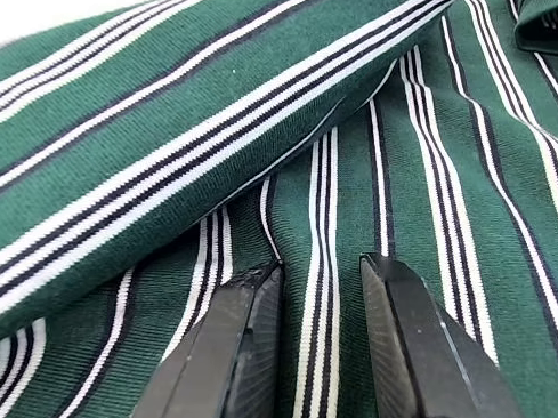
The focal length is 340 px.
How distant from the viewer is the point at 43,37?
0.365 ft

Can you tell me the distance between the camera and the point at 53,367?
8.4cm

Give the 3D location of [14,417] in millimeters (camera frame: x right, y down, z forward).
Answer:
(-64, 50, 79)

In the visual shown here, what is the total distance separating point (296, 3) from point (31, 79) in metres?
0.081

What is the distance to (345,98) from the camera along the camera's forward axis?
0.125m

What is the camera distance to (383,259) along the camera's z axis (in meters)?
0.083

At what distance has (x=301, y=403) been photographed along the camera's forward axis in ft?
0.255

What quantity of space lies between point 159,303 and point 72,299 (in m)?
0.020

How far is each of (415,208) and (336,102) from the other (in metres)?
0.045

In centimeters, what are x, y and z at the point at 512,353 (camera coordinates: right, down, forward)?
(5.8, 3.5, 7.9)

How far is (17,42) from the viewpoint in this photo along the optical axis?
11.4cm

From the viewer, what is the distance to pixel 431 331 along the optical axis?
0.198 feet

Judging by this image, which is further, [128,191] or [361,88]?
[361,88]

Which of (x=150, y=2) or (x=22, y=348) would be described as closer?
(x=22, y=348)

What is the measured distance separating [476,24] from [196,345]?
0.208 metres

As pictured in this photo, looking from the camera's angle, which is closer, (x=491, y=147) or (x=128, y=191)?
(x=128, y=191)

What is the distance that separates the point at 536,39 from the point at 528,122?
7.0 centimetres

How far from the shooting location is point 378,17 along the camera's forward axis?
0.127 metres

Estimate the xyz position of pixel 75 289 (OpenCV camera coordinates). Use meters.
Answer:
(-0.050, 0.020, 0.085)

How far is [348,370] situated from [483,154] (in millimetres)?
93

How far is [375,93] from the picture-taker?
0.483 ft
